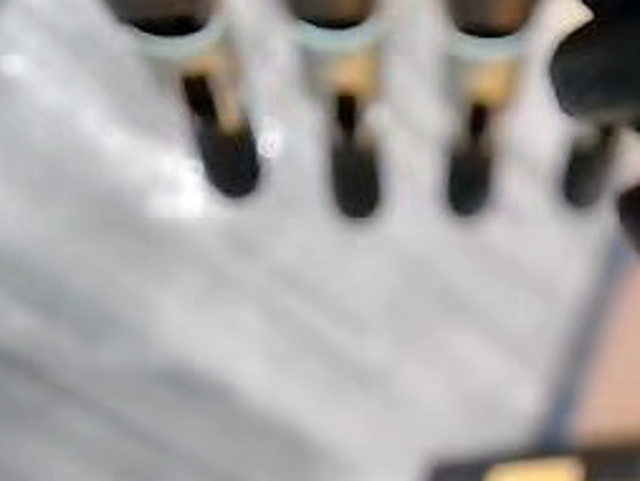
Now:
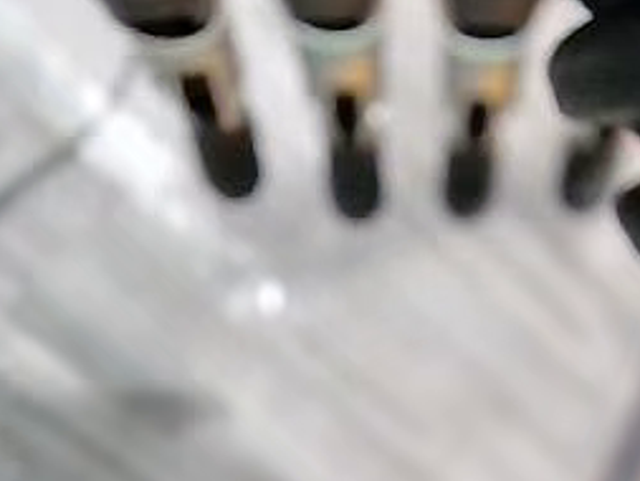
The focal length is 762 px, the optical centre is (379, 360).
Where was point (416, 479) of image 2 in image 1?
[362, 376]
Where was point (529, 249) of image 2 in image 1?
hidden
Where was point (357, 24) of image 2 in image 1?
on the gripper
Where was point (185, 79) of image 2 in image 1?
on the gripper
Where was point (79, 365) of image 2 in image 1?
out of view
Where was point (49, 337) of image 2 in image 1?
out of view
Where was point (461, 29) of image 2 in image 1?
on the gripper
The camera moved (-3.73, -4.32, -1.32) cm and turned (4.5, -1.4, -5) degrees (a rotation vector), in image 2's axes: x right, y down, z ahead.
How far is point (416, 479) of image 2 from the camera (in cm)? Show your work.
Same point in image 1: (362, 376)
Lens distortion: small
With the camera's turn undone = (362, 376) rotated by (-4.5, 1.4, 5) degrees = (377, 435)
Shift in y = 435 - 479 = -44 px
Pixels from centre = 435 - 360 = 75 px
Depth = (focal length * move down - pixels from centre * move ahead) / shift = (762 * (-4.32) - 75 * (-1.32)) / (-44) = (-3291.84 - (-99)) / (-44) = -3192.84 / (-44) = 72.6 cm
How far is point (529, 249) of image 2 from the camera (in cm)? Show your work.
Same point in image 1: hidden, so can't triangulate
Estimated depth ~ 85.3 cm
